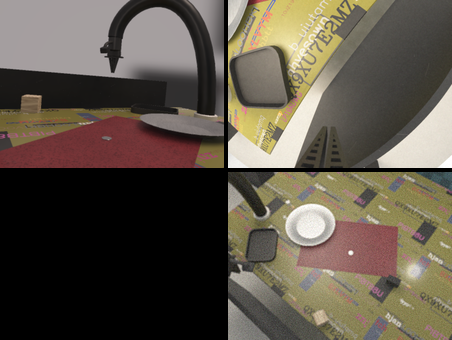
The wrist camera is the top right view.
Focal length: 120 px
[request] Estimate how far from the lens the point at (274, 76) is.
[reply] 25.0 centimetres
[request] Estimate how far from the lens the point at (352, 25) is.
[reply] 21.3 centimetres
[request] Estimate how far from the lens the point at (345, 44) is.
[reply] 103.2 centimetres
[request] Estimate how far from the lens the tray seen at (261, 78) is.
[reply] 25.3 centimetres
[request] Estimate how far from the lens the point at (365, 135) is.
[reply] 18.6 centimetres
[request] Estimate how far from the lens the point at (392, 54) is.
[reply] 28.6 centimetres
